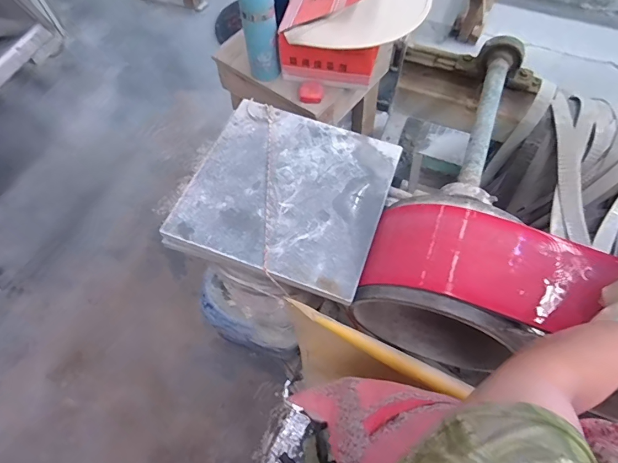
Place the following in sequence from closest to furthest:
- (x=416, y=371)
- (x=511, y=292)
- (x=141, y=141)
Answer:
(x=511, y=292)
(x=416, y=371)
(x=141, y=141)

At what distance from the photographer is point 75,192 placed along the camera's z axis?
149.6 cm

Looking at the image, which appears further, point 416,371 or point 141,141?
point 141,141

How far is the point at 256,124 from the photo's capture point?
2.413ft

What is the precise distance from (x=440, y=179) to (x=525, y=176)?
303 millimetres

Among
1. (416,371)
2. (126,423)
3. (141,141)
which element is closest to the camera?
(416,371)

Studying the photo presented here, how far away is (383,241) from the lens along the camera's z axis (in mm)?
630

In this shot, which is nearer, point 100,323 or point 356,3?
point 356,3

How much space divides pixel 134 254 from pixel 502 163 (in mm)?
1195

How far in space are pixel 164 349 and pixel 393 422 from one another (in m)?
1.007

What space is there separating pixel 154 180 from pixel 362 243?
3.864 feet

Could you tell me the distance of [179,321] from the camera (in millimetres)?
1306

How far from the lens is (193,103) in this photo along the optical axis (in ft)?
5.781

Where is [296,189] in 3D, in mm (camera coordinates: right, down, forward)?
(-22, -71, 670)

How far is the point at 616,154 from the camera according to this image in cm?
92.9

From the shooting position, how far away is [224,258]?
616mm

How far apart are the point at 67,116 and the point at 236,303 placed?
4.496 feet

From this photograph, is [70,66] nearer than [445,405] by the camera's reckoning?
No

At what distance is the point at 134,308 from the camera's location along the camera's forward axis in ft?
4.300

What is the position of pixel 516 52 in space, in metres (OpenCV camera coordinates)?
(0.460, -0.397, 0.892)

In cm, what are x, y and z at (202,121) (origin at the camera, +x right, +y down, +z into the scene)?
(-46.0, -47.4, 170.4)

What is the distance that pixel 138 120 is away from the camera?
1734mm

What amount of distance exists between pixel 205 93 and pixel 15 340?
1.200m
